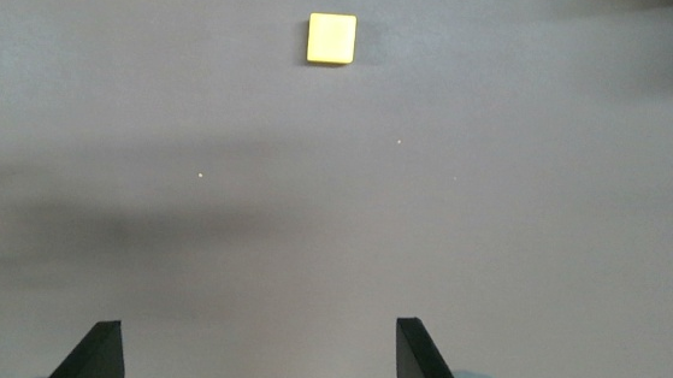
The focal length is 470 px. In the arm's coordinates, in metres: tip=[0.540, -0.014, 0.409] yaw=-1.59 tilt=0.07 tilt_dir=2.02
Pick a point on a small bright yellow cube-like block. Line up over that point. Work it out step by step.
Small bright yellow cube-like block: at (331, 30)
Going straight down, the gripper lands at: (300, 157)
Gap right in the image ≈ 0.036 m
Gap up in the image ≈ 0.143 m
Image right, in the arm's axes = (cos(yaw), sin(yaw)) = (cos(-1.59), sin(-1.59)) = (-0.019, -1.000)
Image up, in the arm's axes = (-sin(yaw), cos(yaw)) = (1.000, -0.019)
Move = gap right × image right + gap up × image up = 0.036 × (-0.019, -1.000) + 0.143 × (1.000, -0.019) = (0.142, -0.039) m
Target = tip + move = (0.540, -0.014) + (0.142, -0.039) = (0.682, -0.053) m
Length of the move = √(0.142² + (-0.039)²) = 0.147 m
Lined up before the move (within 0.02 m)? 0.147 ≥ 0.02, so no
